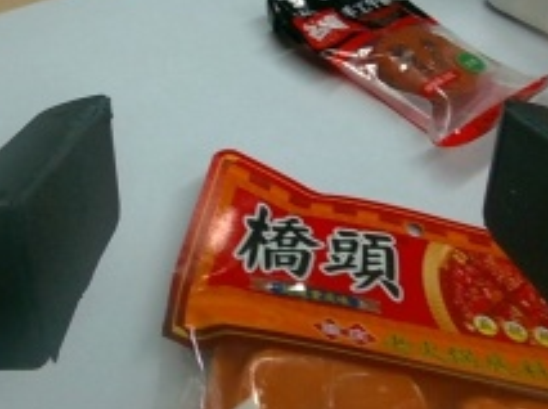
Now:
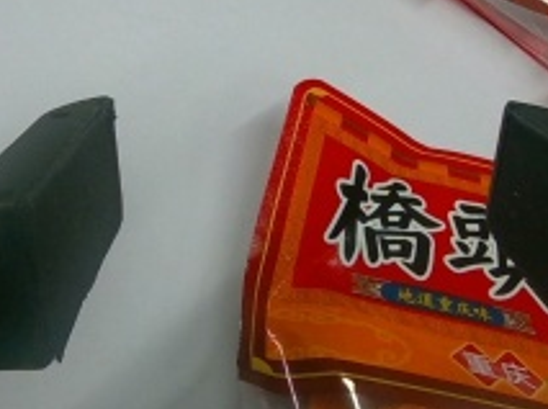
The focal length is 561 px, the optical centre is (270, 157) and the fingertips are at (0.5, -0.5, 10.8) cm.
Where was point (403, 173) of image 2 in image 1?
[297, 211]
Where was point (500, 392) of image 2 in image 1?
[340, 343]
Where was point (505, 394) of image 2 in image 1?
[343, 344]
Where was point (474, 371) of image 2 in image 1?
[325, 332]
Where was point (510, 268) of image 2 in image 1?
[370, 271]
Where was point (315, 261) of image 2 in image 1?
[224, 268]
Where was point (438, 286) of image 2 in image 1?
[313, 284]
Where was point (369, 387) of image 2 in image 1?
[248, 340]
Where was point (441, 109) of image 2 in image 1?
[334, 166]
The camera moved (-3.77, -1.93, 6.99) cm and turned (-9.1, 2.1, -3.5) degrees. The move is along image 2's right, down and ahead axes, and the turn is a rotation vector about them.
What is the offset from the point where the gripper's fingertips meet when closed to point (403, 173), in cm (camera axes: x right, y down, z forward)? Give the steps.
Match in image 1: (297, 211)
Lens distortion: small
Without the rotation = (297, 211) rotated by (9.1, -2.1, 3.5) degrees = (276, 123)
Parallax in x = 276 − 403 = -127 px
Pixels from centre = 276 − 270 = 6 px
Depth = (focal length × move right − pixels from centre × move ahead) ÷ parallax = (561 × (-3.77) − 6 × 6.99) ÷ (-127) = (-2114.97 − 41.94) ÷ (-127) = -2156.91 ÷ (-127) = 17.0 cm
Right of the camera = (x − centre x) × depth ÷ focal length = (403 − 270) × 17.0 ÷ 561 = 4.0 cm
Down from the camera = (y − centre y) × depth ÷ focal length = (173 − 157) × 17.0 ÷ 561 = 0.5 cm
From the fingertips = (right, down, depth) − fingertips = (4.0, 0.5, 17.0) − (0.5, -0.5, 10.8) = (3.5, 1.0, 6.2) cm
If I closed now, would that point be between the fingertips? no
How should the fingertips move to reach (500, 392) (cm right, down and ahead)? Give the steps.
Match in image 1: (340, 343)
Lens distortion: small
Without the rotation = (340, 343) rotated by (9.1, -2.1, 3.5) degrees = (309, 251)
Parallax in x = 309 − 500 = -191 px
Pixels from centre = 309 − 270 = 39 px
Depth = (focal length × move right − pixels from centre × move ahead) ÷ parallax = (561 × (-3.77) − 39 × 6.99) ÷ (-191) = (-2114.97 − 272.61) ÷ (-191) = -2387.58 ÷ (-191) = 12.5 cm
Right of the camera = (x − centre x) × depth ÷ focal length = (500 − 270) × 12.5 ÷ 561 = 5.1 cm
Down from the camera = (y − centre y) × depth ÷ focal length = (392 − 157) × 12.5 ÷ 561 = 5.2 cm
From the fingertips = (right, down, depth) − fingertips = (5.1, 5.2, 12.5) − (0.5, -0.5, 10.8) = (4.6, 5.7, 1.7) cm
If I closed now, would that point be between the fingertips? no
